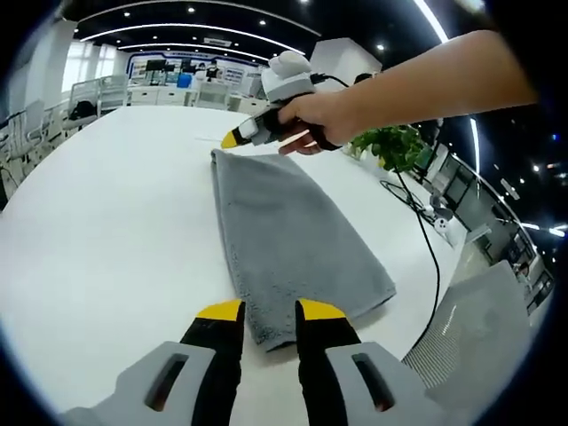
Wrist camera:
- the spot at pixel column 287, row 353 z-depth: 12.7 cm
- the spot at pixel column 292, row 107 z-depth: 22.1 cm
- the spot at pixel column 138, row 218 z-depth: 18.2 cm
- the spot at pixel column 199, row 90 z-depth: 203.9 cm
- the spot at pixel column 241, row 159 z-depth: 33.0 cm
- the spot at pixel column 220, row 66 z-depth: 446.3 cm
